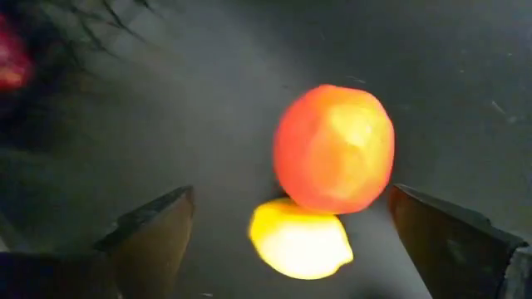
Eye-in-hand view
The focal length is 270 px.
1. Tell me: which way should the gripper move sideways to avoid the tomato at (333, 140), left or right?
Left.
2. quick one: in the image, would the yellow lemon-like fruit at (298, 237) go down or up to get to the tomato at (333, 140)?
Up.
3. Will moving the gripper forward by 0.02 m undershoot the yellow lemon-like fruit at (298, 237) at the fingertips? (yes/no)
Yes.
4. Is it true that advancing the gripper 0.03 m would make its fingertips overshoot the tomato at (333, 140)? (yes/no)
No.
